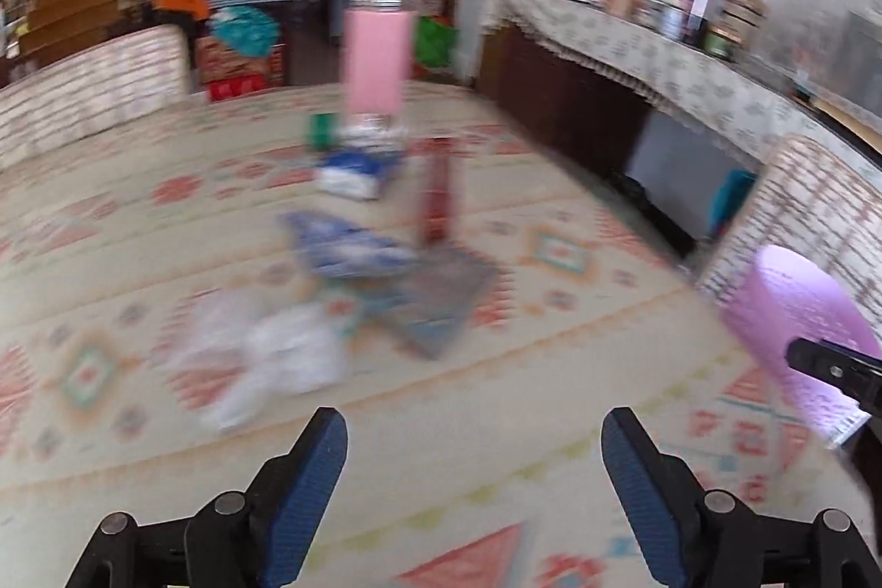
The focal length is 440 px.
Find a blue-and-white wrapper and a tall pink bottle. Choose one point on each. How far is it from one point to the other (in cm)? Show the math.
Blue-and-white wrapper: at (344, 250), depth ≈ 25.6 cm
Tall pink bottle: at (376, 56), depth ≈ 40.5 cm
Offset in the image plane ≈ 23.1 cm
Depth offset = 40.5 − 25.6 = 14.9 cm
Total distance = √(offset in the image plane² + depth offset²) = √(23.1² + 14.9²) = 27.5 cm
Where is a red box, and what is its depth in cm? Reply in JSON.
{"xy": [436, 197], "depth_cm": 29.3}
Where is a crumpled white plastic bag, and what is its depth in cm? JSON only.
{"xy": [273, 360], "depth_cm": 21.2}
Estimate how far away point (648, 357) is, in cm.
28.9
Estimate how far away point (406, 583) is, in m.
0.166
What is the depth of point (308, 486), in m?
0.084
